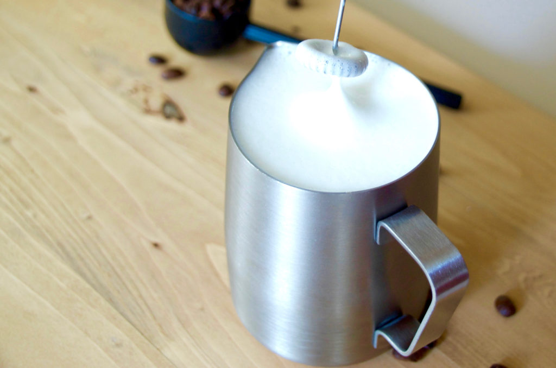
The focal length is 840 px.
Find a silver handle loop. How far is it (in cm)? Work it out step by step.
Location: (435, 272)
Endpoints: (419, 209), (423, 346)
Apparent size = sqrt((423 - 419)**2 + (346 - 209)**2) = 137 px
Real size ~ 5.6 cm
Depth = focal length * real size / apparent size = 840 * 5.6 / 137 = 34.3 cm
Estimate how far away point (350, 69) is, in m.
0.351
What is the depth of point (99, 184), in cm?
50.1
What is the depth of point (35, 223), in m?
0.477
